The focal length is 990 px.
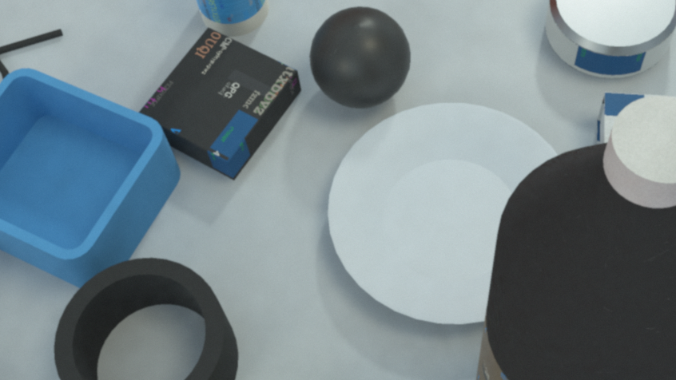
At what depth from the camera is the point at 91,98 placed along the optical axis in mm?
634

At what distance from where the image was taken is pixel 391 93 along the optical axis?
642 millimetres

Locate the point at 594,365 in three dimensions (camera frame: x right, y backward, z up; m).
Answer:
(0.090, -0.348, -0.061)

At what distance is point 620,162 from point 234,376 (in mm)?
351

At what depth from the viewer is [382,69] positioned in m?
0.62

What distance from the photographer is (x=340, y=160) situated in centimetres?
65.7

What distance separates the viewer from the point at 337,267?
62.1 cm

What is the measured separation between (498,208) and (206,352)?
0.20 metres

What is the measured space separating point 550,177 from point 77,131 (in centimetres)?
41.8

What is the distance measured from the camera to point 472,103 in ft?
2.20

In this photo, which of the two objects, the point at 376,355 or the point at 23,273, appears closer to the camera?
the point at 376,355

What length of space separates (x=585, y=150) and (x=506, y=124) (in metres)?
0.29

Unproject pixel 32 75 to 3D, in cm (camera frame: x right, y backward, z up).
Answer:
(-19.9, -64.6, 7.5)

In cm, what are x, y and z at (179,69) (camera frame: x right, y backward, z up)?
(-10.7, -67.0, 8.2)

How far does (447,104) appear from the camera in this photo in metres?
0.65

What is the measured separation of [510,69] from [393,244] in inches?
6.10

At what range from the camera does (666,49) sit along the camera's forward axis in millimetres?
665

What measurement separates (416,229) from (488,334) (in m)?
0.20

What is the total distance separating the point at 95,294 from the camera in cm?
57.3

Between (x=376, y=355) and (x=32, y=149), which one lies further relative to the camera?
(x=32, y=149)
